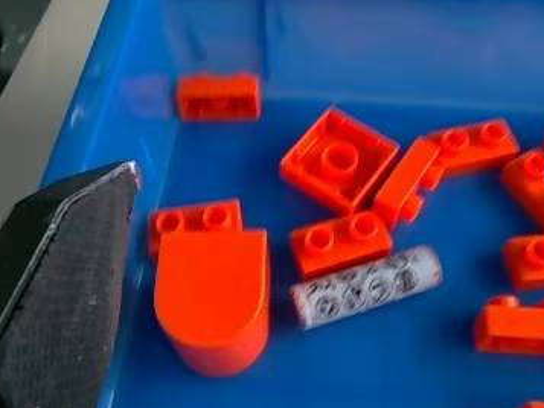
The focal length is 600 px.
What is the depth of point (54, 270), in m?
0.068
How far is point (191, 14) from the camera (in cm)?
21.0
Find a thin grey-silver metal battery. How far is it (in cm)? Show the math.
Location: (357, 290)
Endpoints: (295, 309), (439, 263)
Apparent size = √((439 − 295)² + (309 − 263)²) = 151 px
Actual size ≈ 4.6 cm
Distance from the camera = focal length × actual size / apparent size = 600 × 4.6 / 151 = 18.3 cm
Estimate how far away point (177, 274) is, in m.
0.166
